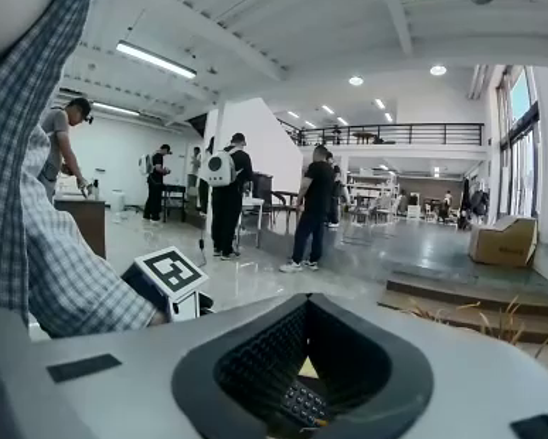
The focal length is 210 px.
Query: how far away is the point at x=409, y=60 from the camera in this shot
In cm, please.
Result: 169.7 cm
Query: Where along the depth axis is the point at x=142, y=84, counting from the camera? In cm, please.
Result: 315.2 cm
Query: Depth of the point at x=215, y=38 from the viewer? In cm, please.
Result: 197.6 cm
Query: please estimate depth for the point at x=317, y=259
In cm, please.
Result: 273.3 cm
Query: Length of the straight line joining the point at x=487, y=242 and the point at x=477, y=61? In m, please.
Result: 2.164 m
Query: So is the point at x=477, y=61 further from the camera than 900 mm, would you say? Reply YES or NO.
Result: YES
